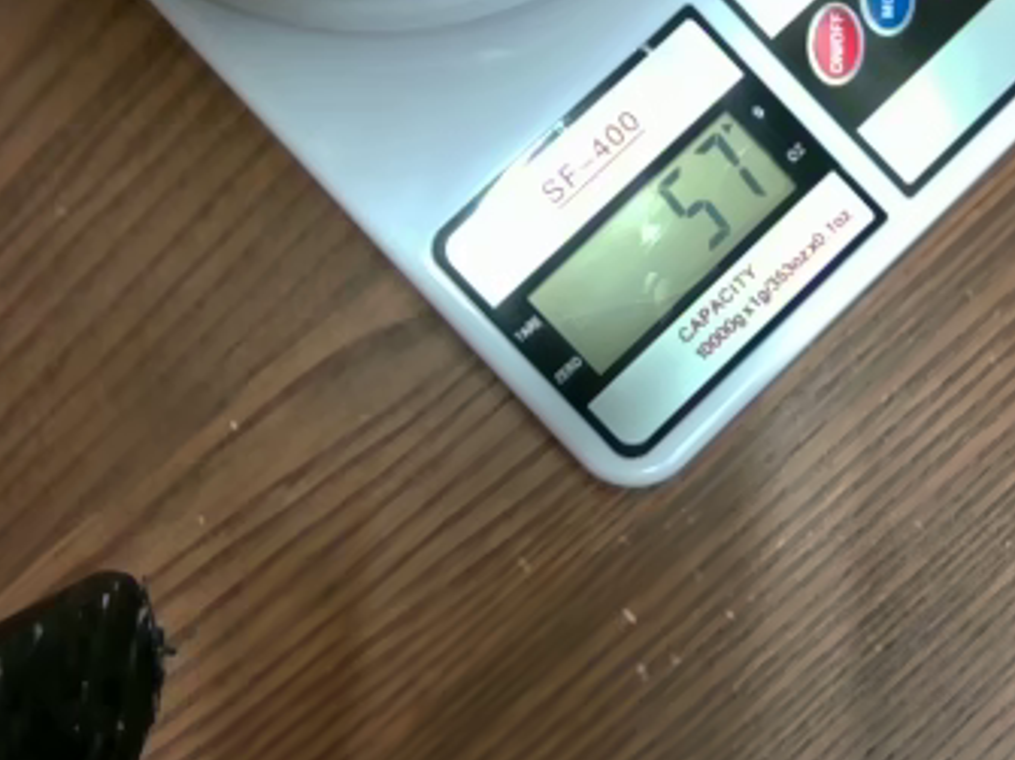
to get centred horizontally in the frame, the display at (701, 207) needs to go left.
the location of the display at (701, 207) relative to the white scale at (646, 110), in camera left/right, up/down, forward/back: 10 millimetres right, 18 millimetres down and 0 millimetres forward
